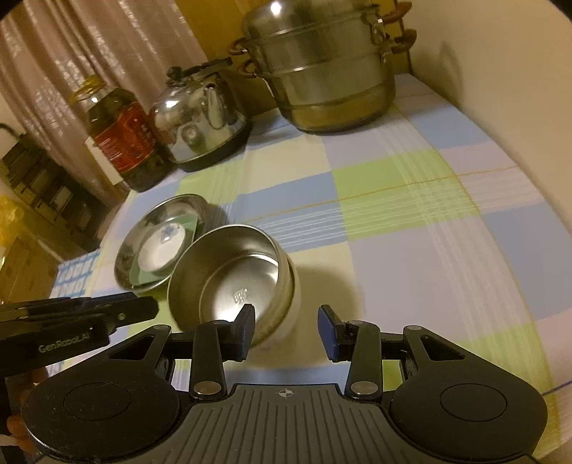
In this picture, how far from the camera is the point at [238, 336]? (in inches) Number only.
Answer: 3.8
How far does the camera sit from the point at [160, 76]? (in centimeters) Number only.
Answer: 125.0
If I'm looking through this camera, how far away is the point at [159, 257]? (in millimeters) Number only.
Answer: 438
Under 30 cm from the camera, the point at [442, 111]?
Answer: no
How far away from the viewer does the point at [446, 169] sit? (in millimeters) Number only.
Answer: 329
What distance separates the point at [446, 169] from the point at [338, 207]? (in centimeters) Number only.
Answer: 17.6
